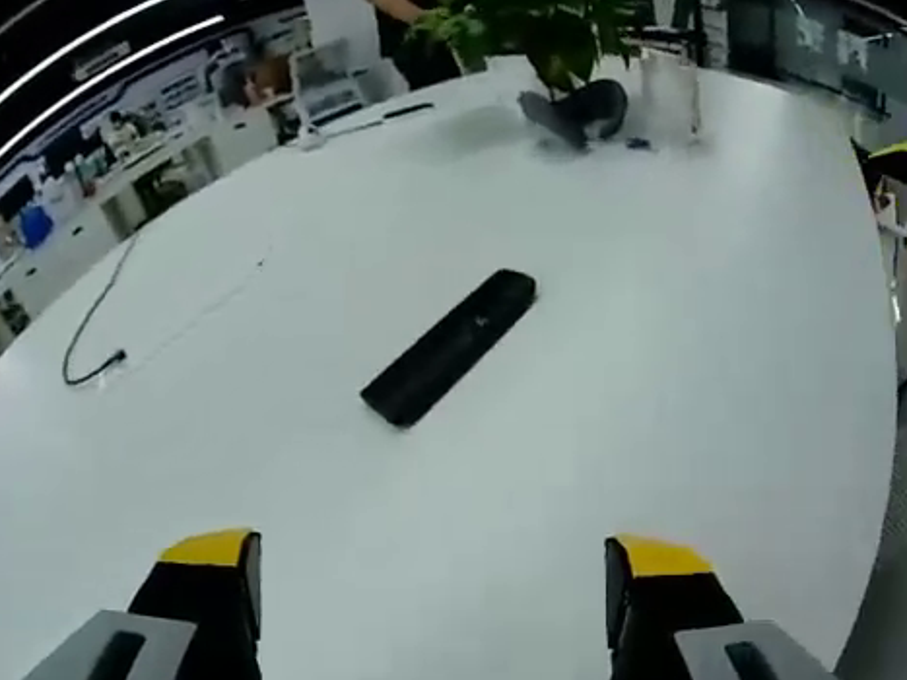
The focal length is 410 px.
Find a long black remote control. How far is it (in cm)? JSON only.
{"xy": [414, 381], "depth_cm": 26.0}
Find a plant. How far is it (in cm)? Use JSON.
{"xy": [566, 12], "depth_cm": 42.4}
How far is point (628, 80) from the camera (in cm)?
54.0
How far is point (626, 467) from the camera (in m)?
0.198
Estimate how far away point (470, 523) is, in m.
0.195
